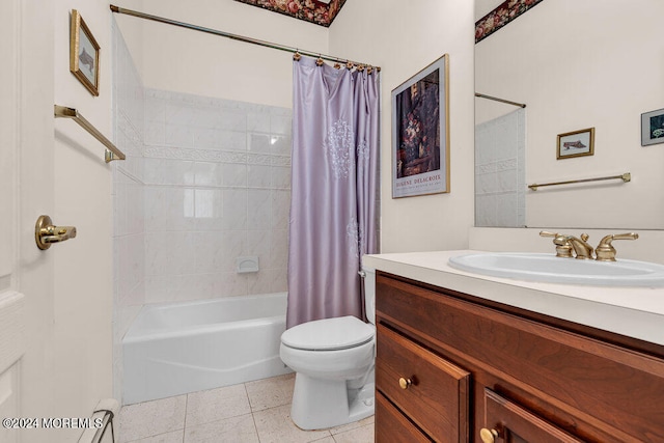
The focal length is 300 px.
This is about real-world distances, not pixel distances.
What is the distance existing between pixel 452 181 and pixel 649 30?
2.44ft

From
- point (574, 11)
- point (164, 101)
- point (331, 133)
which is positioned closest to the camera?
point (574, 11)

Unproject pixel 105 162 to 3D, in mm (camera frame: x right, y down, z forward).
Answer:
(-1016, -265, 1332)

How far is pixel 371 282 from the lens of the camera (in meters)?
1.54

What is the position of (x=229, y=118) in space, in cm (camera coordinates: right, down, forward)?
(-81, -81, 236)

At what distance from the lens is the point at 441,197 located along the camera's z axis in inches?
57.9

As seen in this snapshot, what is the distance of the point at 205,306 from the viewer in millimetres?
2219

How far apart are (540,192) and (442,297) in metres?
0.67

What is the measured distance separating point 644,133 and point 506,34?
0.63 m

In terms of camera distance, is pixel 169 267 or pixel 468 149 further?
pixel 169 267

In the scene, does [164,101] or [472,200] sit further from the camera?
[164,101]

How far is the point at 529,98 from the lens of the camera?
1087 millimetres

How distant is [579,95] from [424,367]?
96 centimetres

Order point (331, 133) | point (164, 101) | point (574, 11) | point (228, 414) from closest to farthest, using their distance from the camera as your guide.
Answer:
point (574, 11)
point (228, 414)
point (331, 133)
point (164, 101)

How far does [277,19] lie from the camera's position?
8.11 feet

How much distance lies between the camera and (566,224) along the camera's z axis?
0.96 meters

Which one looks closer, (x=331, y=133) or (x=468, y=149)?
(x=468, y=149)

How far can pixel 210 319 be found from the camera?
223cm

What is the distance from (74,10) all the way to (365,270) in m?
1.56

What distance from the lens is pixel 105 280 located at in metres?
1.33

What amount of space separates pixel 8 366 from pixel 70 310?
27.2 inches

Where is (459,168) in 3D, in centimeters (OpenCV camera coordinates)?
(59, -25, 138)

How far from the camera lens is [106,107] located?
1.37m
